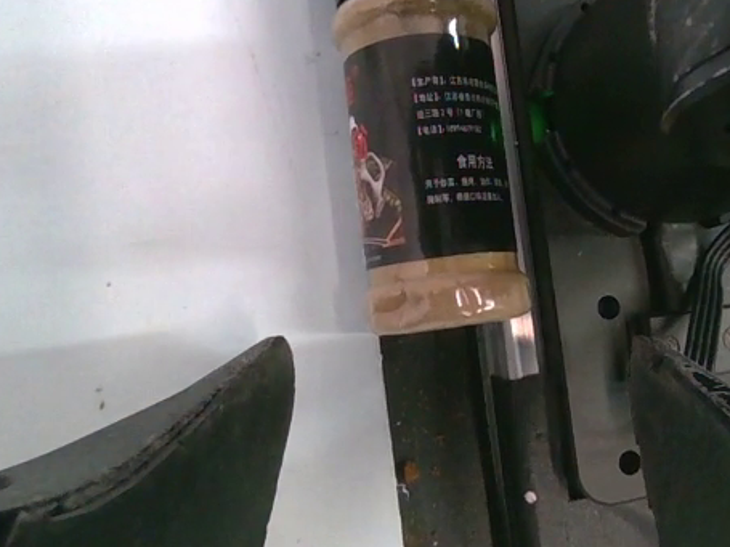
(1) Project the fingertip-to-spice jar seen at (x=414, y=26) vector onto the approach axis: how long is it?
Solution: 5.8 cm
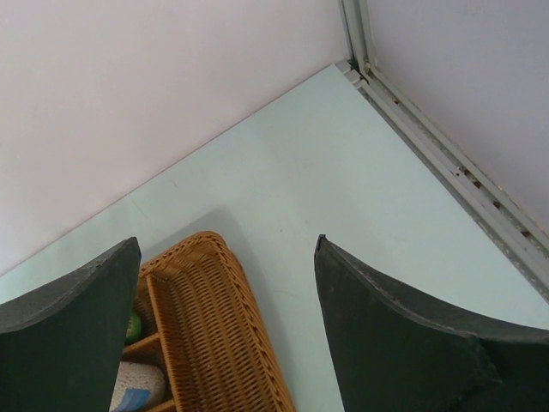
(2) Project the fingertip-to-wicker tray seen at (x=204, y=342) vector onto the approach axis: how long is it?
Solution: 9.1 cm
